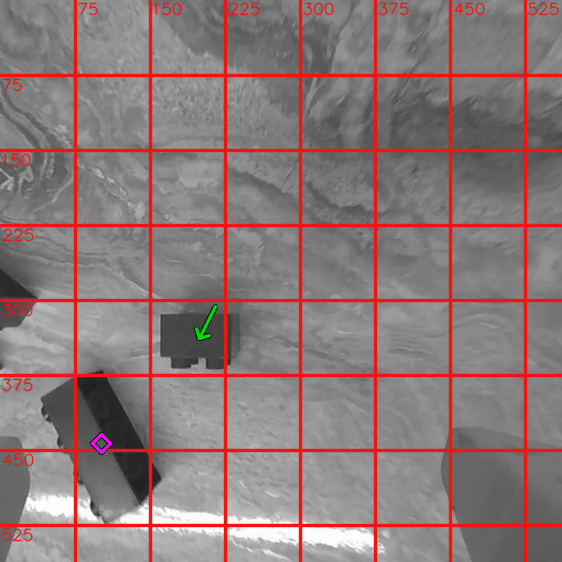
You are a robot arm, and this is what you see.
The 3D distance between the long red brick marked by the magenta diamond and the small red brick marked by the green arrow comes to 0.064 metres.
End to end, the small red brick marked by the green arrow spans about 0.033 metres.
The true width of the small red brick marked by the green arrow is 0.021 metres.
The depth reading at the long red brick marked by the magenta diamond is 0.200 metres.
